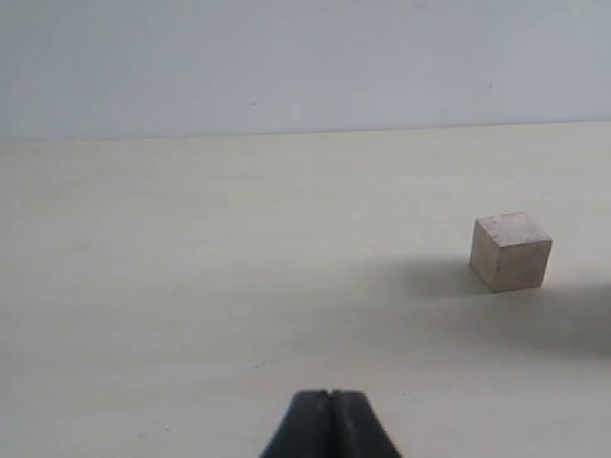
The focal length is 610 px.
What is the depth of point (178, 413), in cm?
35.0
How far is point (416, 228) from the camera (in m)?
0.51
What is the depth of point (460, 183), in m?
0.57
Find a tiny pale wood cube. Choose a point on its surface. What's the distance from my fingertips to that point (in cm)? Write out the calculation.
Where the fingertips would meet: pixel (337, 436), depth ≈ 12.0 cm
Tiny pale wood cube: pixel (510, 253), depth ≈ 41.9 cm
Ahead = object depth − fingertip depth = 41.9 − 12.0 = 29.9 cm
Right of the fingertips ≈ 12.2 cm
Down from the fingertips ≈ -4.5 cm
Distance = √(ahead² + right² + down²) = √(29.9² + 12.2² + (-4.5)²) = 32.6 cm
